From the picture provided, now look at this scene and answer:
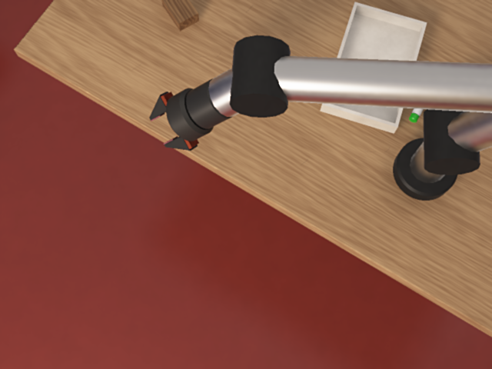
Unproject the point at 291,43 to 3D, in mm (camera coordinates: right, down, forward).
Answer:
(85, -262, 1190)

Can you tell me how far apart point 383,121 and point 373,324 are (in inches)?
37.64

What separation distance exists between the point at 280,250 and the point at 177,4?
975mm

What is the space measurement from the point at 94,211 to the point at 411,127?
3.811 ft

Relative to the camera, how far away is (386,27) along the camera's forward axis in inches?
47.19

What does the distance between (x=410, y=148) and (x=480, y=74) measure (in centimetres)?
30.9

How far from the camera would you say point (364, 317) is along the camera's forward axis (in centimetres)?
190.7

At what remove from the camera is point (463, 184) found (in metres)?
1.112

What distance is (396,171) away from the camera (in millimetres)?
1091

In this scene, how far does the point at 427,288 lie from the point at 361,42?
0.462 meters

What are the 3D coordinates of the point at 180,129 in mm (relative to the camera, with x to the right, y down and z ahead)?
(-97, -81, 944)

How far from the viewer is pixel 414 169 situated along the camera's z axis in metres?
1.064

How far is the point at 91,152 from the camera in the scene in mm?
2051

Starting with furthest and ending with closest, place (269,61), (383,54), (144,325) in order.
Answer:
(144,325), (383,54), (269,61)

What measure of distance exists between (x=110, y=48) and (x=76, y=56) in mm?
63

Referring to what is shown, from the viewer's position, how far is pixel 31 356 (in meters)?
1.865

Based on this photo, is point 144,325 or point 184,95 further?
point 144,325

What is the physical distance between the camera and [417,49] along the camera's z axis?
45.55 inches

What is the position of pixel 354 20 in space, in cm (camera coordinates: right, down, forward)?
(20.3, -30.8, 120.2)

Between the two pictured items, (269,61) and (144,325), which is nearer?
(269,61)

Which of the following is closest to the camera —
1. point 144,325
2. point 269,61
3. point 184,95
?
point 269,61

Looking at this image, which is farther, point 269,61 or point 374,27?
point 374,27

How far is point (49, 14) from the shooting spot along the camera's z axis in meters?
1.203
